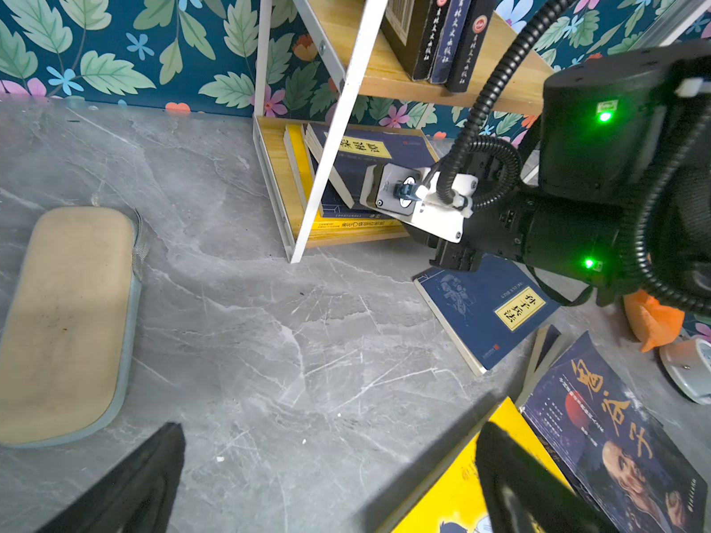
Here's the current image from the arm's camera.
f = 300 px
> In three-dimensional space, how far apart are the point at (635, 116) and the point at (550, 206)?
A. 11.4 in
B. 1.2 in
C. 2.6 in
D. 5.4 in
C
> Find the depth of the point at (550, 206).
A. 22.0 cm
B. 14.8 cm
A
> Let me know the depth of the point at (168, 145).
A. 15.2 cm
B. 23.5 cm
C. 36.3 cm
C
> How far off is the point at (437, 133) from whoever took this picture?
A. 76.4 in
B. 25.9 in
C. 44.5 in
B
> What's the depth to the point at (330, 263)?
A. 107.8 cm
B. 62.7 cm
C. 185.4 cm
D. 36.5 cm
D
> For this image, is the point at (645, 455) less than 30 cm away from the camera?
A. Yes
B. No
B
